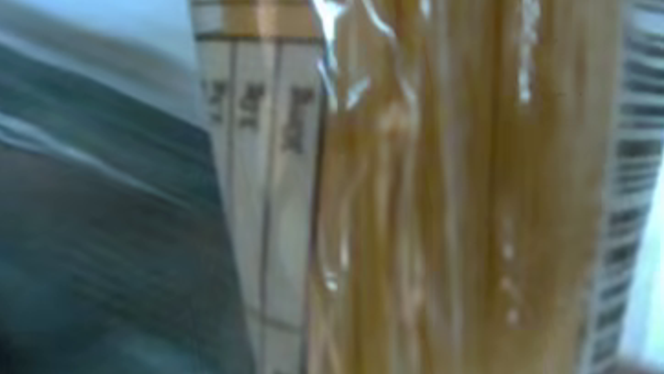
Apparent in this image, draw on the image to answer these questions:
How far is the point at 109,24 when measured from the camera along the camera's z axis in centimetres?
41.9

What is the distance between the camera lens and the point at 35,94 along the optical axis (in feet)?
1.016

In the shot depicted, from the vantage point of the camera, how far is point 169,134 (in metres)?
0.290

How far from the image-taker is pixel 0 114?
13.39 inches

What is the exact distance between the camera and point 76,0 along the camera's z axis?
0.412 meters

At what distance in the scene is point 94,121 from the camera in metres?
0.304

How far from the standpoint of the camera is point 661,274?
41.4 cm

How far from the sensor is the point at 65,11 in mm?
427

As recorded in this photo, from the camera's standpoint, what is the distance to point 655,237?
0.385 meters
